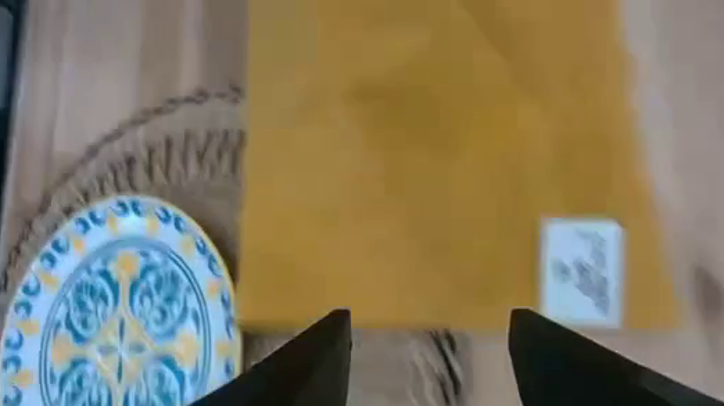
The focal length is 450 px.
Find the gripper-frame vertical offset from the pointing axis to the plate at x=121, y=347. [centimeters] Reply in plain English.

The gripper's vertical error to the plate at x=121, y=347, expressed in its own frame, is 10.9 centimeters down.

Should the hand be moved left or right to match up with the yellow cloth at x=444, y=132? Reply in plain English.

For alignment with the yellow cloth at x=444, y=132, the direction of travel is right.

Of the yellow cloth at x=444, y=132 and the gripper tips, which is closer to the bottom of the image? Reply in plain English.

The gripper tips are closer to the bottom edge than the yellow cloth at x=444, y=132.

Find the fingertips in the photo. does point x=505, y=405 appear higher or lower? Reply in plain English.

In the photo, point x=505, y=405 appears lower than the fingertips.

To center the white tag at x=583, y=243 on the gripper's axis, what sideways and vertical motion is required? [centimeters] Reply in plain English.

In the gripper's own frame, pointing the fingers straight at the white tag at x=583, y=243 calls for a shift of 8.6 centimeters right and 2.1 centimeters down.

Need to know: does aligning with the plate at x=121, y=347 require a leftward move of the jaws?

yep

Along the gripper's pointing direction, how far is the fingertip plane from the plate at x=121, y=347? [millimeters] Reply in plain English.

Projected onto the approach axis, the distance from the fingertips to the plate at x=121, y=347 comes to 156 millimeters.

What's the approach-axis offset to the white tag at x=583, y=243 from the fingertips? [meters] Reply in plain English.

Depth-wise, along the approach, the white tag at x=583, y=243 lies in front of the fingers by 0.113 meters.

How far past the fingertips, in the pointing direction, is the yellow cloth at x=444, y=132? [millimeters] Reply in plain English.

The fingertips would draw even with the yellow cloth at x=444, y=132 after a forward move of 166 millimeters.

